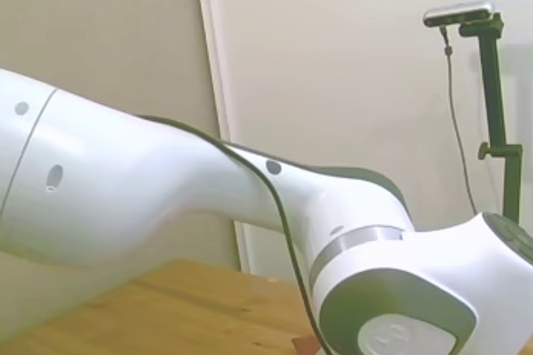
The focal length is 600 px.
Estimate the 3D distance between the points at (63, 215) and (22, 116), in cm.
6.1
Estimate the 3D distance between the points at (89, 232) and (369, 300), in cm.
18.7
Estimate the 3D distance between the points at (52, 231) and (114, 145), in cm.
6.1
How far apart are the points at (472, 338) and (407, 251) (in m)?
0.084
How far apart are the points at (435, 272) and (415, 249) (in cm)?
2.1
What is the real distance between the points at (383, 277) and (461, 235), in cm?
7.3
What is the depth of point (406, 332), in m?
0.411
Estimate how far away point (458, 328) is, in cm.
41.2
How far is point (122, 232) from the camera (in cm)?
36.3
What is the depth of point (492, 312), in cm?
42.8
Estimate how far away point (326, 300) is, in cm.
42.1
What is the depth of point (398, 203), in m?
0.502
